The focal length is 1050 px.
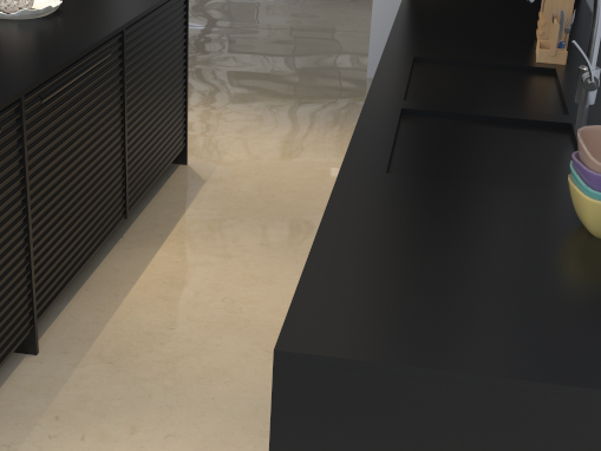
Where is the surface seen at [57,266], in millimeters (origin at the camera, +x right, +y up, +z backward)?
(-794, -133, -3408)

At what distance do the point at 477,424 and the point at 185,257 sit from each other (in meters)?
2.49

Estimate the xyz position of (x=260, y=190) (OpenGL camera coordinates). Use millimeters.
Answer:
(-182, 157, -4748)

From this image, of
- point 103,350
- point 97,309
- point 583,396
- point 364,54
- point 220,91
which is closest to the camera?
point 583,396

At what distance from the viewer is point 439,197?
2331 millimetres

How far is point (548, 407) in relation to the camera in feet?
5.31

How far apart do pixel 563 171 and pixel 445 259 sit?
0.71m

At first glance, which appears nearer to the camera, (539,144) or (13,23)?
(539,144)

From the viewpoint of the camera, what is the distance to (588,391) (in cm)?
160

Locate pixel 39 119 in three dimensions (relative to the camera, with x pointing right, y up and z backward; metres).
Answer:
(-0.78, 0.31, -3.13)

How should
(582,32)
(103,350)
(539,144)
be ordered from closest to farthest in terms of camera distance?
(539,144) < (103,350) < (582,32)

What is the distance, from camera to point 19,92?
295 cm

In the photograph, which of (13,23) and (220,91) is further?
(220,91)

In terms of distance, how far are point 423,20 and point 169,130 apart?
1.23 metres

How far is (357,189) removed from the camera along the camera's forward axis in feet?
7.72

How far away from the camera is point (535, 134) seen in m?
2.88

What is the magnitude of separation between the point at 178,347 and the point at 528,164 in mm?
1335

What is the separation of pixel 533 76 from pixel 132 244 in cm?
166

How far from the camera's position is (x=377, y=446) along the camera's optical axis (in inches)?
66.6

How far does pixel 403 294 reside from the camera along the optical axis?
6.12ft

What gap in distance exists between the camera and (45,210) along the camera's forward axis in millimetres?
3261

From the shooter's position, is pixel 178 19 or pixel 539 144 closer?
pixel 539 144

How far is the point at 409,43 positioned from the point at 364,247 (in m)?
1.88
